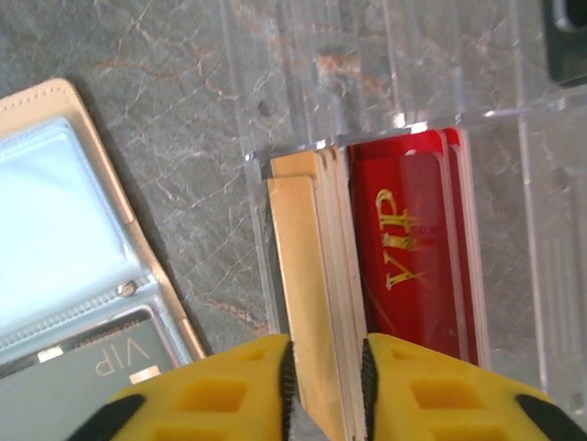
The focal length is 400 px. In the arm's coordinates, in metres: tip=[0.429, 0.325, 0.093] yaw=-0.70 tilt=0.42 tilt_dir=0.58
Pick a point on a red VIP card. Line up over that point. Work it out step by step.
Red VIP card: pixel (410, 247)
Where the gripper would land: (321, 324)
Offset right in the picture ≈ 0.023 m
Offset up in the picture ≈ 0.024 m
Picture right, in the arm's axes = (cos(yaw), sin(yaw)) = (cos(-0.70), sin(-0.70)) = (0.765, -0.644)
Picture up, in the arm's axes = (-sin(yaw), cos(yaw)) = (0.644, 0.765)
Move = offset right * picture right + offset up * picture up = 0.023 * (0.765, -0.644) + 0.024 * (0.644, 0.765) = (0.033, 0.004) m
Target = tip + move = (0.429, 0.325) + (0.033, 0.004) = (0.462, 0.329) m
Length of the move = sqrt(0.033^2 + 0.004^2) = 0.033 m
Lined up to begin with (within 0.02 m)? 0.033 >= 0.02, so no
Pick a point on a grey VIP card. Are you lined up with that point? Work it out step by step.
Grey VIP card: pixel (116, 352)
Where the gripper would land: (321, 324)
Offset right in the picture ≈ -0.072 m
Offset up in the picture ≈ -0.024 m
Picture right, in the arm's axes = (cos(yaw), sin(yaw)) = (cos(-0.70), sin(-0.70)) = (0.765, -0.644)
Picture up, in the arm's axes = (-sin(yaw), cos(yaw)) = (0.644, 0.765)
Move = offset right * picture right + offset up * picture up = -0.072 * (0.765, -0.644) + (-0.024) * (0.644, 0.765) = (-0.071, 0.028) m
Target = tip + move = (0.429, 0.325) + (-0.071, 0.028) = (0.358, 0.353) m
Length of the move = sqrt((-0.071)^2 + 0.028^2) = 0.076 m
Lined up (within 0.02 m)? 0.076 >= 0.02, so no
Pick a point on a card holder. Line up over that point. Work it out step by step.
Card holder: pixel (61, 217)
Where the gripper would land: (321, 324)
Offset right in the picture ≈ -0.090 m
Offset up in the picture ≈ 0.028 m
Picture right, in the arm's axes = (cos(yaw), sin(yaw)) = (cos(-0.70), sin(-0.70)) = (0.765, -0.644)
Picture up, in the arm's axes = (-sin(yaw), cos(yaw)) = (0.644, 0.765)
Move = offset right * picture right + offset up * picture up = -0.090 * (0.765, -0.644) + 0.028 * (0.644, 0.765) = (-0.051, 0.079) m
Target = tip + move = (0.429, 0.325) + (-0.051, 0.079) = (0.378, 0.404) m
Length of the move = sqrt((-0.051)^2 + 0.079^2) = 0.094 m
Lined up to begin with (within 0.02 m)? 0.094 >= 0.02, so no
